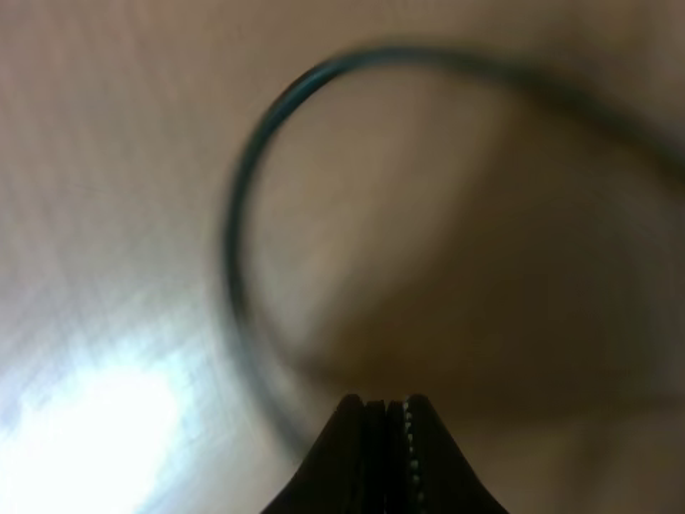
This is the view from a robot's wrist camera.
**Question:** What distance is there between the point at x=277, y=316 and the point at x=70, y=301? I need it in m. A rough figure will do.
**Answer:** The distance of the point at x=277, y=316 from the point at x=70, y=301 is about 0.05 m.

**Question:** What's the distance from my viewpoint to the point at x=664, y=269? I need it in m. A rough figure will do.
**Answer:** The range from the camera to the point at x=664, y=269 is 0.13 m.

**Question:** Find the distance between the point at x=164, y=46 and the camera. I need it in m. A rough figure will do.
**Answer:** The point at x=164, y=46 is at a depth of 0.12 m.

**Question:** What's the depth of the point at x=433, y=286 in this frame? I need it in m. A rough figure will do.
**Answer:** From the lens, the point at x=433, y=286 is about 0.13 m away.

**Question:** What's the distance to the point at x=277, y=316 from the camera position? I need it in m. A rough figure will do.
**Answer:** The depth of the point at x=277, y=316 is 0.13 m.

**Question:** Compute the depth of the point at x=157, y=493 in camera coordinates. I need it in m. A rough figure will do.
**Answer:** The range from the camera to the point at x=157, y=493 is 0.12 m.

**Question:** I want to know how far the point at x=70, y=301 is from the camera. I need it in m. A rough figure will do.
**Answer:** Seen from the camera, the point at x=70, y=301 lies at a depth of 0.12 m.

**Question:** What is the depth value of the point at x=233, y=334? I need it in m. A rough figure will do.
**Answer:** The distance from the camera to the point at x=233, y=334 is 0.12 m.

